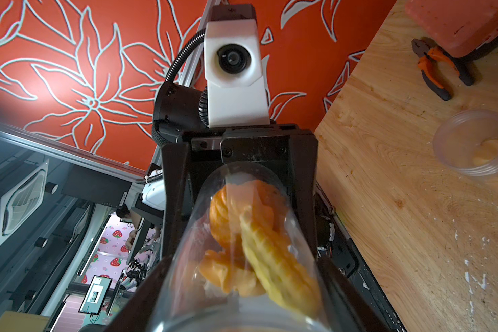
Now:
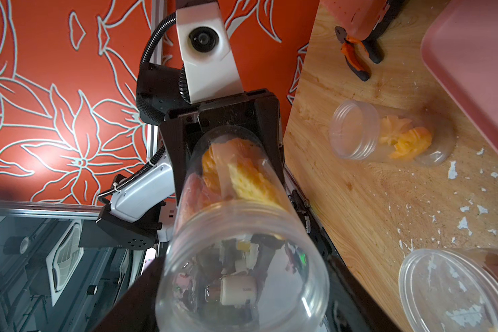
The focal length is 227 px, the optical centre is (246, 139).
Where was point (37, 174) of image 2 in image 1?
[40, 102]
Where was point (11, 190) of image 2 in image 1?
[5, 110]
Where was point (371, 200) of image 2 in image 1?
[429, 224]
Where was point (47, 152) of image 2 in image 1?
[58, 80]
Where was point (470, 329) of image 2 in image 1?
out of view
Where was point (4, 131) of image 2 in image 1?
[16, 42]
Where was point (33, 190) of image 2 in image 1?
[30, 117]
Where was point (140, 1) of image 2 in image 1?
out of view
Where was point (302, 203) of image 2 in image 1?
[326, 208]
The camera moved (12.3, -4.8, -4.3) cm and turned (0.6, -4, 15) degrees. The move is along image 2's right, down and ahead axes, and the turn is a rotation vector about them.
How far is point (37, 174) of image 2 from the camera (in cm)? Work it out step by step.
In image 1: (40, 102)
Lens distortion: small
With the camera's turn undone = (40, 102) rotated by (-0.6, 4, -15) degrees = (65, 156)
Disparity in x = 65 − 37 = 28 px
Pixels from centre = 65 − 246 = -181 px
Depth = (focal length × move right − pixels from centre × move ahead) ÷ disparity = (227 × 12.3 − (-181) × (-4.3)) ÷ 28 = (2792.1 − 778.3) ÷ 28 = 2013.8 ÷ 28 = 71.9 cm
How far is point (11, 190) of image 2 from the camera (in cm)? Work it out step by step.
In image 1: (5, 110)
Lens distortion: small
With the camera's turn undone = (5, 110) rotated by (-0.6, 4, -15) degrees = (37, 171)
Disparity in x = 37 − 11 = 26 px
Pixels from centre = 37 − 246 = -209 px
Depth = (focal length × move right − pixels from centre × move ahead) ÷ disparity = (227 × 12.3 − (-209) × (-4.3)) ÷ 26 = (2792.1 − 898.7) ÷ 26 = 1893.4 ÷ 26 = 72.8 cm
